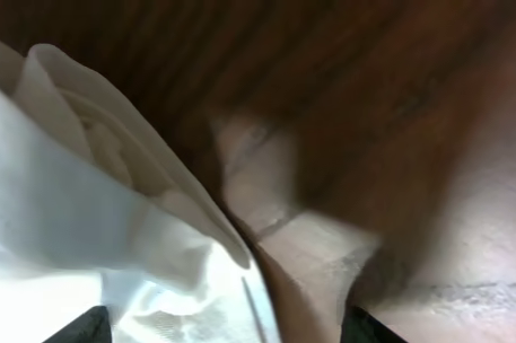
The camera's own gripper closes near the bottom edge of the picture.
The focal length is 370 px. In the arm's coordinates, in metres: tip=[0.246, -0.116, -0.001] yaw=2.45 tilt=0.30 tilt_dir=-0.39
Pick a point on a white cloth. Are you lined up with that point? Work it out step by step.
White cloth: at (63, 220)
Spot straight below the gripper: (230, 319)
Offset right in the picture: about -0.034 m
Offset up in the picture: about 0.034 m
Picture right, in the arm's axes = (cos(yaw), sin(yaw)) = (cos(2.45), sin(2.45)) = (-0.770, 0.638)
Picture up, in the arm's axes = (-sin(yaw), cos(yaw)) = (-0.638, -0.770)
Move = offset right * picture right + offset up * picture up = -0.034 * (-0.770, 0.638) + 0.034 * (-0.638, -0.770) = (0.004, -0.048) m
Target = tip + move = (0.246, -0.116) + (0.004, -0.048) = (0.250, -0.164) m
Length of the move = sqrt(0.004^2 + (-0.048)^2) = 0.048 m
Lined up (within 0.02 m)? 0.048 >= 0.02, so no
